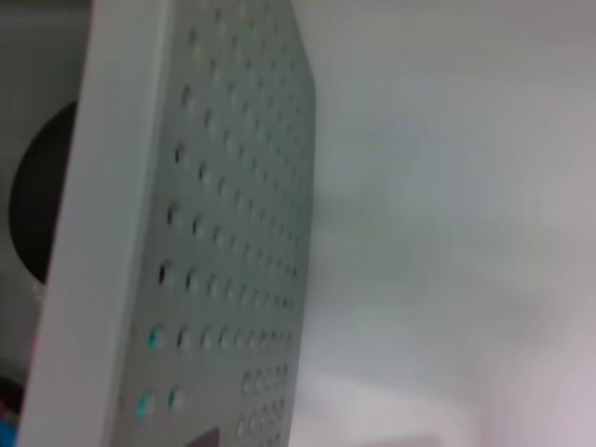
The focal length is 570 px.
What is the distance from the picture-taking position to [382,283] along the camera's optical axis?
212 millimetres

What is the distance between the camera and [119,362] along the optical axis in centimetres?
6.6

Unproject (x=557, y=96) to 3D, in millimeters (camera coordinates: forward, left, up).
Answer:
(210, -97, 48)

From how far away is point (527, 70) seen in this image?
21.4cm

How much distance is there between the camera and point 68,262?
0.067 meters

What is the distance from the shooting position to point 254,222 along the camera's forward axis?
0.139 m

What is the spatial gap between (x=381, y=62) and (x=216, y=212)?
0.456 ft

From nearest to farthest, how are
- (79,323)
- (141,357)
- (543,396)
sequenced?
(79,323) → (141,357) → (543,396)

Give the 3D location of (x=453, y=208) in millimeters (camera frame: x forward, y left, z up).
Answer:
(211, -60, 7)

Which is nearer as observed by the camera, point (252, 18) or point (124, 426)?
point (124, 426)

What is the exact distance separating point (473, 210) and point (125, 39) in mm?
165

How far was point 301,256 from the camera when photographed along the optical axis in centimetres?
19.4

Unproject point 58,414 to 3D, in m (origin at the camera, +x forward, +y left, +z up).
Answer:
(0.064, 0.026, -0.021)

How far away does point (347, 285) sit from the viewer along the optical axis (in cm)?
21.4

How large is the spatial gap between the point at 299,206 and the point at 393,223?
0.045 metres

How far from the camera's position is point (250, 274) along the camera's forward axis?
13.7 cm

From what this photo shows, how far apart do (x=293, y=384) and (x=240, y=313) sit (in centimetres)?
7.5

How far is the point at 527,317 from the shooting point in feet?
0.656

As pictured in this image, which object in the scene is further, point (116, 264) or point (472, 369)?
point (472, 369)

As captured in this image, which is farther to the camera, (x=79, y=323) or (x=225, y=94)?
(x=225, y=94)

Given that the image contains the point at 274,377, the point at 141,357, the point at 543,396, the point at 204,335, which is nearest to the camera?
the point at 141,357

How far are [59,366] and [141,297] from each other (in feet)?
0.067

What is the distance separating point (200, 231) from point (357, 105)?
0.442 feet
